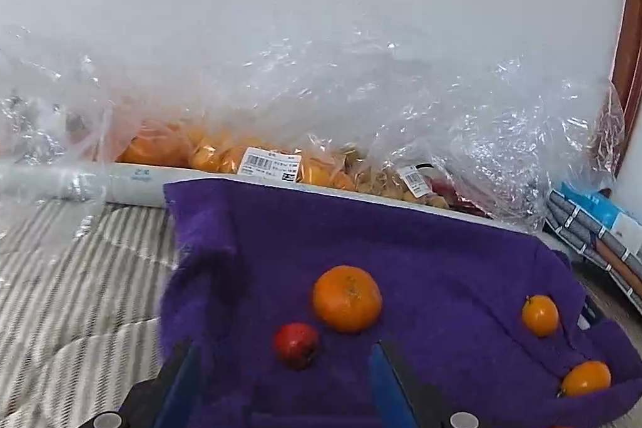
1. Width of the orange near (345, 293) please.
about 4.1 centimetres
2. I'm about to grab the red fruit. How wide is it?
about 2.3 centimetres
3. Which of these two is further from the camera: the purple towel, the striped mattress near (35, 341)?
the purple towel
4. Looking at this photo, what's the depth of the red fruit?
about 19.1 centimetres
5. I'd like the distance from the camera to the orange near (345, 293).
about 21.6 centimetres
